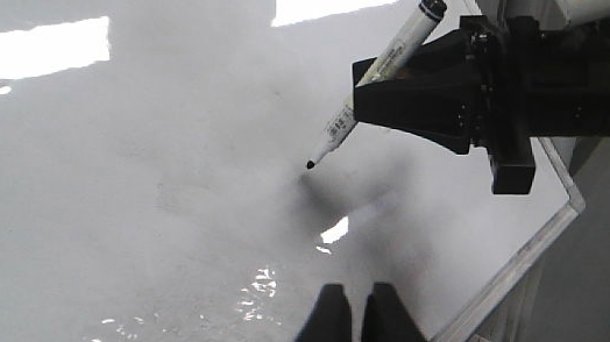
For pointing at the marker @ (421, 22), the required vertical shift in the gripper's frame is up.
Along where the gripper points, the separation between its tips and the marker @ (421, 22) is 8.7 in.
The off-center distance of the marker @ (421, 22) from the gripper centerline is 1.5 in to the right.
